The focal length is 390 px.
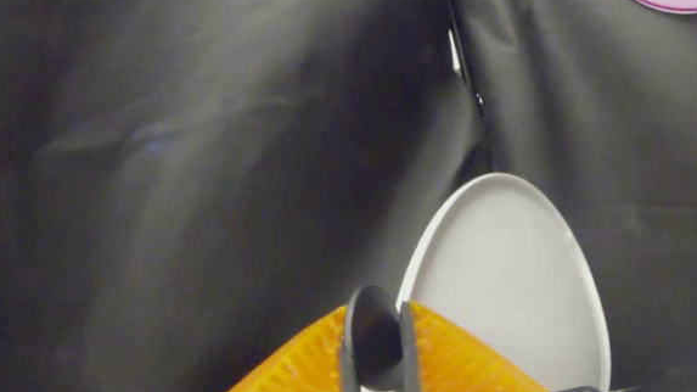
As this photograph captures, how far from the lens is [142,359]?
0.989ft

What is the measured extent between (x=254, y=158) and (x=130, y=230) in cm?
14.8

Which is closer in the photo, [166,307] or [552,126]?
[166,307]

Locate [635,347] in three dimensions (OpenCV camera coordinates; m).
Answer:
(0.504, 0.358, 0.523)

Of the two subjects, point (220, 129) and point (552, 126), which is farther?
point (552, 126)

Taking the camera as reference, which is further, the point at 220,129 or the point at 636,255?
the point at 636,255

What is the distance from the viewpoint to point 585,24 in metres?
0.47

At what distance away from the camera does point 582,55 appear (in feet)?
1.60

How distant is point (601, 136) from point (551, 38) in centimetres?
19.8

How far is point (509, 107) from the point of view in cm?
57.4

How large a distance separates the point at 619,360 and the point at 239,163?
76.5cm

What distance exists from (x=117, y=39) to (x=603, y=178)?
26.96 inches

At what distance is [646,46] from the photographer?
16.03 inches

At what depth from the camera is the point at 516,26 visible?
533 millimetres

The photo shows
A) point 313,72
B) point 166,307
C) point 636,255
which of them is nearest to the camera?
point 166,307

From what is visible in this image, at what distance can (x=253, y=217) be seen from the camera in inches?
14.74

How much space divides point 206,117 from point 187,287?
185mm

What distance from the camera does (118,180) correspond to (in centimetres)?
31.6

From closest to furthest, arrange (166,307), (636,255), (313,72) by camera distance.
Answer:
1. (166,307)
2. (313,72)
3. (636,255)

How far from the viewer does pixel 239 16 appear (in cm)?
36.7

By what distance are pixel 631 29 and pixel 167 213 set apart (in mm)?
657

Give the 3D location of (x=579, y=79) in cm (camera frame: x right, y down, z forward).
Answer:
(35.6, -19.4, 50.2)

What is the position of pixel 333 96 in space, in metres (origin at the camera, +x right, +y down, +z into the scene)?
(-0.018, -0.127, 0.428)
